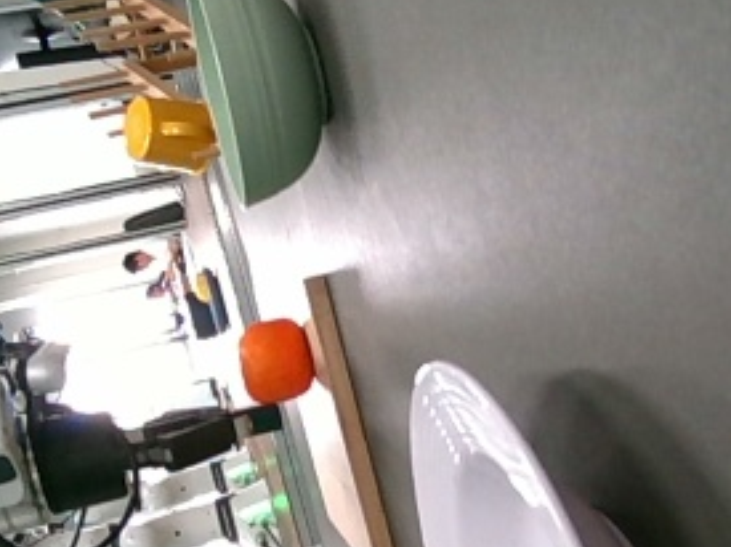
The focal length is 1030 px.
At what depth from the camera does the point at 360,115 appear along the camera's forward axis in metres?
0.509

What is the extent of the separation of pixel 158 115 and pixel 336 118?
507mm

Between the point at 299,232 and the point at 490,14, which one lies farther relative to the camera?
the point at 299,232

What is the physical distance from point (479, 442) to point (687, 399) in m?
0.087

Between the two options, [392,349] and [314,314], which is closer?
[392,349]

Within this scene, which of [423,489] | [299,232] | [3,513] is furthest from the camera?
[299,232]

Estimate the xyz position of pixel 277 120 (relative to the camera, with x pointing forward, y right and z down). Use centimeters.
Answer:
(56.1, -4.4, -7.9)

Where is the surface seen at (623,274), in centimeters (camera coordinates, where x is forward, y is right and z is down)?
(24.8, 6.4, 0.0)

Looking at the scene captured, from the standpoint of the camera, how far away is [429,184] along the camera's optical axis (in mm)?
411

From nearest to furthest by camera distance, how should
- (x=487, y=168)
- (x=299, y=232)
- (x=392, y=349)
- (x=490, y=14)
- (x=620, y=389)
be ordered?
1. (x=620, y=389)
2. (x=490, y=14)
3. (x=487, y=168)
4. (x=392, y=349)
5. (x=299, y=232)

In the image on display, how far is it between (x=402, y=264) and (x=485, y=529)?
0.166 m

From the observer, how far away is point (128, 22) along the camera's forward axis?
3.725 feet

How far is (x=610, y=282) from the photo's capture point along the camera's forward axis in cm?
25.8

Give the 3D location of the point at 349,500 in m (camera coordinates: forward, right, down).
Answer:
(0.811, -0.011, 0.180)

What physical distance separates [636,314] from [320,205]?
18.33 inches

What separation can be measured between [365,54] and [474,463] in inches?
8.23

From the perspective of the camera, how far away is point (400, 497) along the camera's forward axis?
0.669 m

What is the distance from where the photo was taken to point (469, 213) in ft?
1.202

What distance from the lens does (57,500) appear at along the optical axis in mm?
701

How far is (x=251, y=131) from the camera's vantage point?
1.819 ft

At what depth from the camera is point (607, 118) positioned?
0.240 metres

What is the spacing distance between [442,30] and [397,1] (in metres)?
0.055

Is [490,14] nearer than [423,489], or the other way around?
[490,14]
